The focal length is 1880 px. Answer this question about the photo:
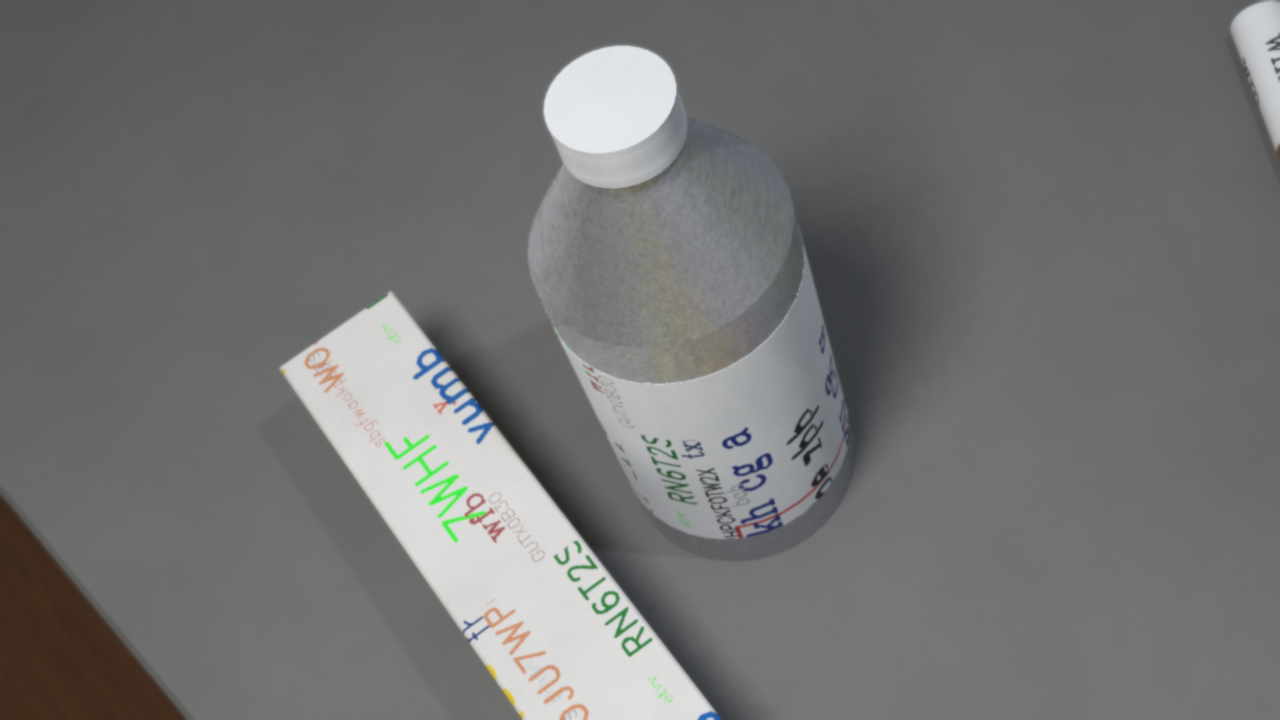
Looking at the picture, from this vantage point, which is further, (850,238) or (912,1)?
(912,1)

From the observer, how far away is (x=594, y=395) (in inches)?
18.93

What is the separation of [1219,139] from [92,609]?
116.6 cm

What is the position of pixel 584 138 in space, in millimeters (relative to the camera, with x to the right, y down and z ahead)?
(-12, -48, 410)

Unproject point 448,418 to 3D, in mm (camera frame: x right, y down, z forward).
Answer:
(-54, 17, 532)

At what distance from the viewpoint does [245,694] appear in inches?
21.70

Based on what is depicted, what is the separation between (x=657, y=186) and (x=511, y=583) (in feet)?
0.43

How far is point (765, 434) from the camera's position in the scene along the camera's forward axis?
1.587ft

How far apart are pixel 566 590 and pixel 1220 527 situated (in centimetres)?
17.9

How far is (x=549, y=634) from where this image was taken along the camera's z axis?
0.49 meters

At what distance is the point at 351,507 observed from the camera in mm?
577

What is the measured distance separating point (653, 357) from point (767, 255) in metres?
0.04

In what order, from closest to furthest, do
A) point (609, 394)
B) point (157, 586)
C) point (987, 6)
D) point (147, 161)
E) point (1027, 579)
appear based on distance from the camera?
1. point (609, 394)
2. point (1027, 579)
3. point (157, 586)
4. point (987, 6)
5. point (147, 161)

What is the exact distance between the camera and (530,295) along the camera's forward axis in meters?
0.60

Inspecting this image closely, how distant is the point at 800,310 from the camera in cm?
46.4

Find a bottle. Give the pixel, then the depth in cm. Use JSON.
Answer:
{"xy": [689, 313], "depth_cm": 43.6}

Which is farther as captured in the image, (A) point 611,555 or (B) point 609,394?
(A) point 611,555

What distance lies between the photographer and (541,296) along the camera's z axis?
45.4 centimetres
